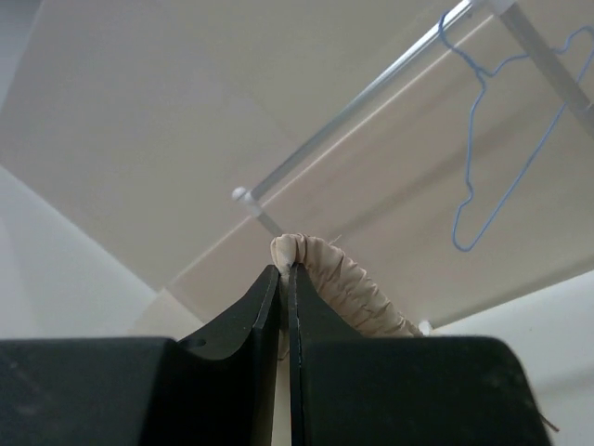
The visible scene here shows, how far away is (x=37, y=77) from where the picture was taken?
34.78 inches

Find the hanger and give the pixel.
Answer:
(469, 186)

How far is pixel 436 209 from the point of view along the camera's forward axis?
79.4cm

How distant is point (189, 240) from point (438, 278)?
666 mm

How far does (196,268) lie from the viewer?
3.585 feet

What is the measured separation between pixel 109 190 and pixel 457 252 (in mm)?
915

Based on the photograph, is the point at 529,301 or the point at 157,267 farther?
the point at 157,267

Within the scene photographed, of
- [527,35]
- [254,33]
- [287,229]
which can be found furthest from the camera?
[287,229]

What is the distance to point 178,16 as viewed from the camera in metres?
0.72

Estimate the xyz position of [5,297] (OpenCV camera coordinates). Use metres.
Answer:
(-0.729, 0.179, 0.900)

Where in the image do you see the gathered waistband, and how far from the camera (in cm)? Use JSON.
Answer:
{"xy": [348, 278], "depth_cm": 16.7}

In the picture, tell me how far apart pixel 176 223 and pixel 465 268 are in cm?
75.1

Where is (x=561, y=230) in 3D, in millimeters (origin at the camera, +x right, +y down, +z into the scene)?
(537, 11, 742)

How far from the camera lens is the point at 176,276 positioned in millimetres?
1125

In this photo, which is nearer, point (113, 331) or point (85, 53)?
point (85, 53)

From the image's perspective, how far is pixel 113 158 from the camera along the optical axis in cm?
94.8

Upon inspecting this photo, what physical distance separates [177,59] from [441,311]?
0.86 metres

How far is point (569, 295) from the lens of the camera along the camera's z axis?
753 millimetres

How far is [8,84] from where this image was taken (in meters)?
0.92
